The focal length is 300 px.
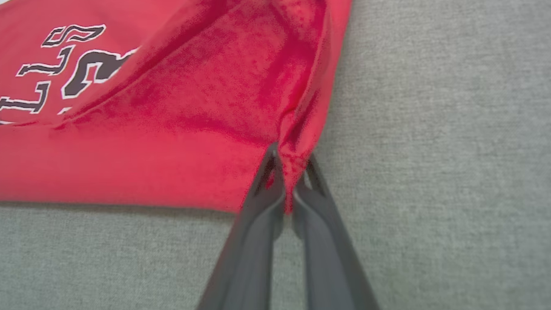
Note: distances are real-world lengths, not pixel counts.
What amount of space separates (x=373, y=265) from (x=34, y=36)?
324 mm

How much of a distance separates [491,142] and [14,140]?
0.262 m

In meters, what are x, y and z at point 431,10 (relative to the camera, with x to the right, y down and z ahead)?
(0.083, -0.077, 0.147)

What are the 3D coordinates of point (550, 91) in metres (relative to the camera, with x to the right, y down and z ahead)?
(0.118, -0.027, 0.116)

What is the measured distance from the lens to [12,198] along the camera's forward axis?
0.179 metres

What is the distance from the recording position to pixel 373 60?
0.145 m

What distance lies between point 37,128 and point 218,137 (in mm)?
127

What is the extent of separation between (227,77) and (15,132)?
152mm

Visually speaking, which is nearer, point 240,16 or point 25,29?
point 240,16

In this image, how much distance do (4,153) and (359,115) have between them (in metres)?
0.210

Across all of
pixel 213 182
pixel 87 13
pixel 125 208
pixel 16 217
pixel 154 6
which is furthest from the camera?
pixel 87 13

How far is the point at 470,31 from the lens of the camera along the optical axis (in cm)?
13.6

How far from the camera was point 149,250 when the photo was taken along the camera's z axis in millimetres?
145

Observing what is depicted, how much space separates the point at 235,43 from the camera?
13.6 centimetres

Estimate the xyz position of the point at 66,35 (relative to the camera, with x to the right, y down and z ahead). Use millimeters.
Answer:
(-170, -97, 238)

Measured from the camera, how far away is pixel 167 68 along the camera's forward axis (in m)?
0.149

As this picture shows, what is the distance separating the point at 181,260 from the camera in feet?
0.453

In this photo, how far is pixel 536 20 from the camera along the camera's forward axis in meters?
0.129

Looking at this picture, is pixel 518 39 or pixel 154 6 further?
pixel 154 6

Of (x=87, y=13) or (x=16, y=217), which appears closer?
(x=16, y=217)

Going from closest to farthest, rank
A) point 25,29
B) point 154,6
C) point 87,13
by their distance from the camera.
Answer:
1. point 154,6
2. point 87,13
3. point 25,29

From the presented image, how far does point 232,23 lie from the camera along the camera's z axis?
0.133 meters

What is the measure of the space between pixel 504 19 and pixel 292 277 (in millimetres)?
157
